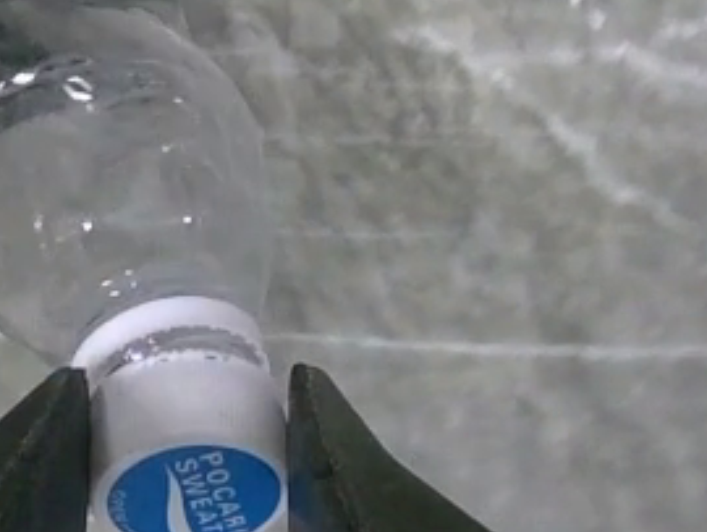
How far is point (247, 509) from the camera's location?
0.474 ft

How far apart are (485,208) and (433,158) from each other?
0.026m

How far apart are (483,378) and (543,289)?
0.040 meters

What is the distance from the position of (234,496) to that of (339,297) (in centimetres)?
23.6

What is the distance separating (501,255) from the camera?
377mm

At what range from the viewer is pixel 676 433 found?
39.9 cm

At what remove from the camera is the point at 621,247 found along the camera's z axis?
1.242ft

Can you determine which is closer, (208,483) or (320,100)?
(208,483)

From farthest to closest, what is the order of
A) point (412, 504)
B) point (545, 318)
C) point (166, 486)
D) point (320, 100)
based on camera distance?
point (545, 318) → point (320, 100) → point (166, 486) → point (412, 504)

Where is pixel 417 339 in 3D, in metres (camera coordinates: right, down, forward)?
(0.023, 0.027, 0.384)

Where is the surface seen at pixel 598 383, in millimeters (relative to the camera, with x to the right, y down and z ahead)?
(89, 43, 392)

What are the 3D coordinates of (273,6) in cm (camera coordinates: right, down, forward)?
(-2.7, -8.8, 34.9)

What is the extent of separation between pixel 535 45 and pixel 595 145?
0.041m

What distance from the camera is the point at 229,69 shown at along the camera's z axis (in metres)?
0.354

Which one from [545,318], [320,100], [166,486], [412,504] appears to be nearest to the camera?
[412,504]

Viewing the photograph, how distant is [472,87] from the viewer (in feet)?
1.181

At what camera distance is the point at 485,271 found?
14.88 inches

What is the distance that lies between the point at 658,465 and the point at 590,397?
39mm

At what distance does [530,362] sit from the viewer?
38.8cm

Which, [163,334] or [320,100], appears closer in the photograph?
[163,334]

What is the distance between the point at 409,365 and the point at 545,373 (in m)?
0.050

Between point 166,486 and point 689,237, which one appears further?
point 689,237

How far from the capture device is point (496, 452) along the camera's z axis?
39.7cm
